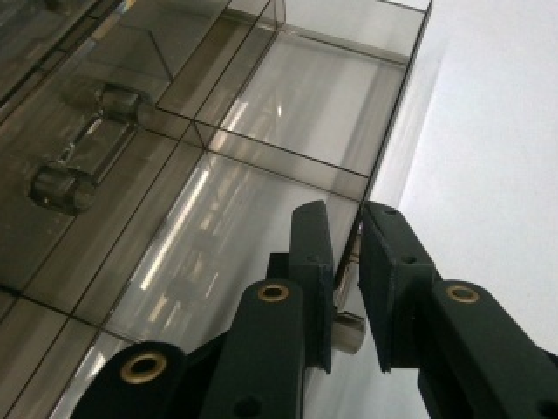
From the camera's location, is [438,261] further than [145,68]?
Yes

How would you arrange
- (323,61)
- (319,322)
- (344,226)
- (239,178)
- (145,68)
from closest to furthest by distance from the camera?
(319,322)
(145,68)
(344,226)
(239,178)
(323,61)

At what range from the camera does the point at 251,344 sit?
0.056m

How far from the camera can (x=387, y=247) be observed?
78 millimetres

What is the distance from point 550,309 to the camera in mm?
120

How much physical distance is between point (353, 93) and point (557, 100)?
3.55 inches

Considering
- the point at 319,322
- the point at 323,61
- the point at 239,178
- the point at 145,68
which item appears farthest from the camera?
the point at 323,61

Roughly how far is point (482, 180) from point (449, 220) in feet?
0.076

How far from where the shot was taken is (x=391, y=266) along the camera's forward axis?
2.84 inches

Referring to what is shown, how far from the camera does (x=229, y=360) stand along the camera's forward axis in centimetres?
5.4

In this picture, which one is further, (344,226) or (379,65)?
(379,65)

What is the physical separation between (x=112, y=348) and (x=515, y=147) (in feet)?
0.551

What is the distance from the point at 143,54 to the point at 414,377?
0.406 ft

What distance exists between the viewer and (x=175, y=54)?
118 millimetres

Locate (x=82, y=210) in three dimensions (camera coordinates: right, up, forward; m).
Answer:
(-0.044, 0.000, 0.089)

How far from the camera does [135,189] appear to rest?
0.152 meters

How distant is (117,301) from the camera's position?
13.4 centimetres

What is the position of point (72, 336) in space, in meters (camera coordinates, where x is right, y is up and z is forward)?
(-0.068, -0.042, 0.130)

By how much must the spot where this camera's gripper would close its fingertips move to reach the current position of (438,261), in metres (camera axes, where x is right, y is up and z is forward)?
(0.038, -0.011, 0.018)

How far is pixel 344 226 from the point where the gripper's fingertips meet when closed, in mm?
17

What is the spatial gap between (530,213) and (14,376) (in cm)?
18.5

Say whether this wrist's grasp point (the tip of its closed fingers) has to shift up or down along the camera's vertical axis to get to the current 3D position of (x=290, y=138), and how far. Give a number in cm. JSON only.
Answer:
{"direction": "up", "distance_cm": 3.7}

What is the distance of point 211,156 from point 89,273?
0.062m

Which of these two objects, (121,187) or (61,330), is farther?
(121,187)

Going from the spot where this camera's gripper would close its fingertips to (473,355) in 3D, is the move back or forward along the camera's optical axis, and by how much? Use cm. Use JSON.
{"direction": "back", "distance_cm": 6.0}

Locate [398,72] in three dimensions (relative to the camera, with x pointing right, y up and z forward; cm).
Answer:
(5.5, 6.2, 16.8)

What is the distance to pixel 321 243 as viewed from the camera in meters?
0.084
